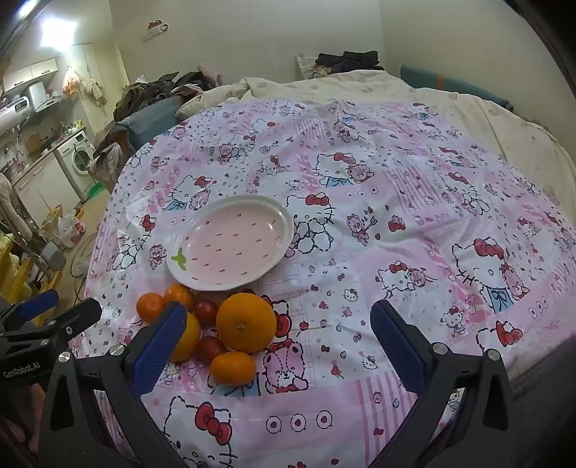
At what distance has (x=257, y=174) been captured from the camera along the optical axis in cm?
44.0

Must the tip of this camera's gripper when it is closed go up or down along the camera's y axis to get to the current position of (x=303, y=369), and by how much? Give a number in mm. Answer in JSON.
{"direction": "down", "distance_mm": 88}

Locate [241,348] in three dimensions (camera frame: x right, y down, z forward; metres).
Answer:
(-0.037, 0.108, 0.201)

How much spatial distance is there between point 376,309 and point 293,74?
1.754 m

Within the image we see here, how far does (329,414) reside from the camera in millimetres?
148

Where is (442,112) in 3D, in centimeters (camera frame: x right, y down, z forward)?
(63.1, -49.0, 57.6)

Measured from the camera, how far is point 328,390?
6.50 inches

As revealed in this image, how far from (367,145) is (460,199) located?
26.0 cm

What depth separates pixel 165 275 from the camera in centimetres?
30.2

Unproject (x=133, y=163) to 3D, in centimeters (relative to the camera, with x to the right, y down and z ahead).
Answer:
(-39.6, -20.7, 48.5)

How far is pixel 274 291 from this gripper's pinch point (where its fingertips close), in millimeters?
140

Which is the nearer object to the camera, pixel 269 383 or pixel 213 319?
pixel 269 383

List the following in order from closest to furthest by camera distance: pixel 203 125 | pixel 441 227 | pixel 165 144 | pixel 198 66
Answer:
1. pixel 441 227
2. pixel 165 144
3. pixel 203 125
4. pixel 198 66

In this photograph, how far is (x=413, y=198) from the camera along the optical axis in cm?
32.4

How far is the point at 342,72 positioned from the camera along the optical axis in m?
1.110

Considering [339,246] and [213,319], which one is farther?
[339,246]

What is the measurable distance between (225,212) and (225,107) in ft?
1.981

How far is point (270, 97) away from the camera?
0.798 m

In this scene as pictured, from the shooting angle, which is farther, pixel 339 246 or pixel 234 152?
pixel 234 152

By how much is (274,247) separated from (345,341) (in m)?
0.168

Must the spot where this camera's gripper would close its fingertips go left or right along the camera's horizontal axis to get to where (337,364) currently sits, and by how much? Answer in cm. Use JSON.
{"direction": "right", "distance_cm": 5.4}

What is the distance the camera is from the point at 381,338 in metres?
0.089

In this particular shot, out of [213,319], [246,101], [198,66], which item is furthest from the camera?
[198,66]

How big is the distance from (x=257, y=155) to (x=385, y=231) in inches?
14.00

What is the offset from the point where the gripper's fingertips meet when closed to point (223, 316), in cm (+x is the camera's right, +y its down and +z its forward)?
(-5.7, 4.0, 8.0)

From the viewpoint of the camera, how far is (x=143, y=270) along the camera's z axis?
309 millimetres

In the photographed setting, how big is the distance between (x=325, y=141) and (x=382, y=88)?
0.794 metres
